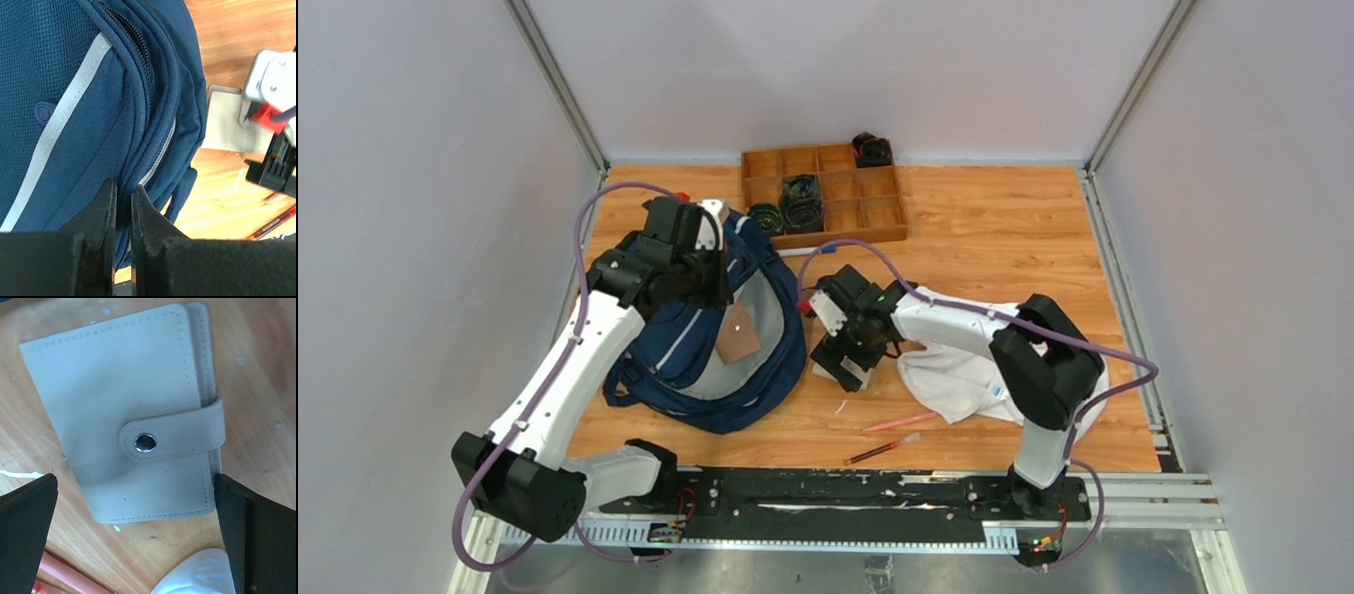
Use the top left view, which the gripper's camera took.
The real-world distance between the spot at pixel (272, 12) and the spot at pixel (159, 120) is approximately 0.317 meters.
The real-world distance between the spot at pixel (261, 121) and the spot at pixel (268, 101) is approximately 0.020 meters.
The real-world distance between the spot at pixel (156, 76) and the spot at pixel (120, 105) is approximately 0.023 meters.
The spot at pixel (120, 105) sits 0.142 meters from the camera.
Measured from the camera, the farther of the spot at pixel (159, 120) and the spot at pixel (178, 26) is the spot at pixel (178, 26).
